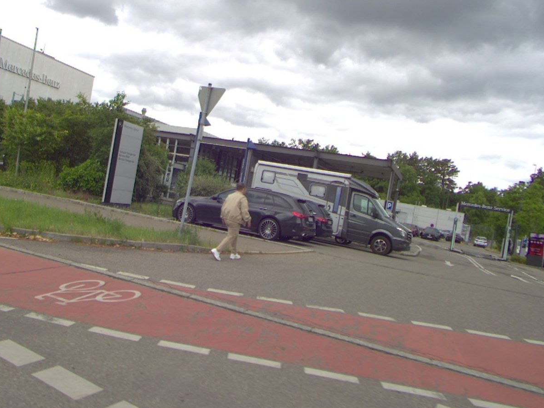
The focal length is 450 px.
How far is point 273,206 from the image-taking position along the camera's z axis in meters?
13.5

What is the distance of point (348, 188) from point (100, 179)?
32.3 feet

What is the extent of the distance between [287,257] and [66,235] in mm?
5007

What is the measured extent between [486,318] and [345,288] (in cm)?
213

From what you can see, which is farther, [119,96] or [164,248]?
[119,96]

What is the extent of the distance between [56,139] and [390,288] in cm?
1511

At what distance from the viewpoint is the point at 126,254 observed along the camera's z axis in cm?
835

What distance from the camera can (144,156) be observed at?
64.3 ft

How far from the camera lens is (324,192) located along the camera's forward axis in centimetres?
1873

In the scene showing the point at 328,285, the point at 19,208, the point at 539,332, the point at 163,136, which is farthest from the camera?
the point at 163,136

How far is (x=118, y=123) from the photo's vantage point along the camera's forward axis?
52.0ft

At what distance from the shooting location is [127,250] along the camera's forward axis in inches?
342

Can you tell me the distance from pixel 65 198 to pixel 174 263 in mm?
10177

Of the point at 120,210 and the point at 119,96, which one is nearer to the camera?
the point at 120,210

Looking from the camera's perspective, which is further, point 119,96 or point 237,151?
point 237,151

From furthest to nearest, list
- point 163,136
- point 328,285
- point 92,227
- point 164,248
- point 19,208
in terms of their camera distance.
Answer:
1. point 163,136
2. point 19,208
3. point 92,227
4. point 164,248
5. point 328,285

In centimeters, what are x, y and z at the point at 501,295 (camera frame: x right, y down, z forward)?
(470, 182, 1020)

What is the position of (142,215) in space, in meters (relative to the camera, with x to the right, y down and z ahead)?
(-4.54, 0.40, 15.40)

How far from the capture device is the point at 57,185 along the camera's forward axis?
55.9 ft

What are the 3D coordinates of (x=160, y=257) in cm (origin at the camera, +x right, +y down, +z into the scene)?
(-214, 100, 849)

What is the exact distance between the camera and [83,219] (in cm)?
1081

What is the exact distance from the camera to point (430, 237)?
2264 inches

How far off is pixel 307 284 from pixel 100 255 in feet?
12.3
